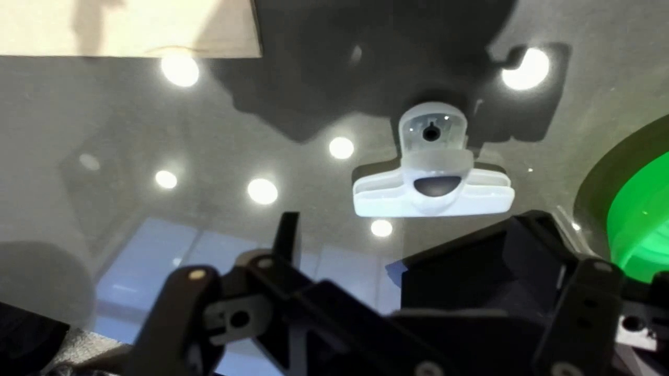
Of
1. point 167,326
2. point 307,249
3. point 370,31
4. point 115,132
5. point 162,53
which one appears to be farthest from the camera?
point 307,249

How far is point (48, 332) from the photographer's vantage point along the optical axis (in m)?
0.515

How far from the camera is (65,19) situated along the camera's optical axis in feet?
0.668

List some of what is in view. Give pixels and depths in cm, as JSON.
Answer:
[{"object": "bench", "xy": [314, 198], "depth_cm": 25.2}, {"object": "white clip", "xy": [434, 165], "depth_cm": 17.3}, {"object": "green bowl", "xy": [627, 220], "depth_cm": 18.5}]

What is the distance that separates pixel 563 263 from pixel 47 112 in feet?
0.970

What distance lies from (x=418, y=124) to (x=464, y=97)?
0.027 m

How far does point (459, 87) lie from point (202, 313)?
156 millimetres

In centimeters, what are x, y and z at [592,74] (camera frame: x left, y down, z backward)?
(-11.7, -5.2, -17.5)

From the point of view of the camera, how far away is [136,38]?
20.3 cm

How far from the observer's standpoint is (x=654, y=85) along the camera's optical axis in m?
0.173

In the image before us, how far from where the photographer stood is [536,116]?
0.192 metres

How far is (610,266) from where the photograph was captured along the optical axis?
4.55 inches

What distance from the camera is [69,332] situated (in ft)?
1.714

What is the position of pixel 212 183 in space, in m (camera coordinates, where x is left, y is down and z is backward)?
(0.083, -0.003, -0.260)

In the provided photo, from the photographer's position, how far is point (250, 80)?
0.206m

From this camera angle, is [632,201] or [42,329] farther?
[42,329]

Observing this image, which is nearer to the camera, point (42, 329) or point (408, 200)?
point (408, 200)

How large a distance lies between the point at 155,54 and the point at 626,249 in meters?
0.255
